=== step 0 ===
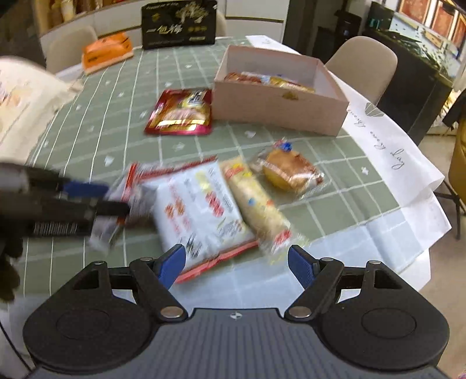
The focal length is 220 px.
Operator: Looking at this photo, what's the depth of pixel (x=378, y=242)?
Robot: 8.2 in.
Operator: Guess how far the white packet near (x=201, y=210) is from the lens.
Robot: 7.5 in.
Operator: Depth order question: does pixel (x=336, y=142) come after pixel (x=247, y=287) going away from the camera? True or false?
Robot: True.
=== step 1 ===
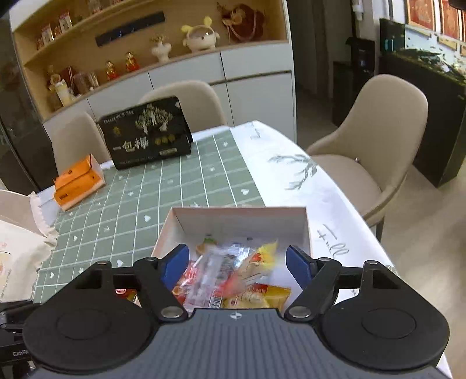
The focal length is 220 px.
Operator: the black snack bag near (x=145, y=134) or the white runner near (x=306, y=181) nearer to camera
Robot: The white runner.
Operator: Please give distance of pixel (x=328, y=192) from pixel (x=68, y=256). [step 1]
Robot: 21.5 in.
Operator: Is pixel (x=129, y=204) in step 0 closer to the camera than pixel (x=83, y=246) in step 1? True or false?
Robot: True.
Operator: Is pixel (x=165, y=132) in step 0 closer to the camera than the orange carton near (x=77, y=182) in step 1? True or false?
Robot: True.
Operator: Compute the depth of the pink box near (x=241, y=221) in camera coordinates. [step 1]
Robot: 12.2 in.
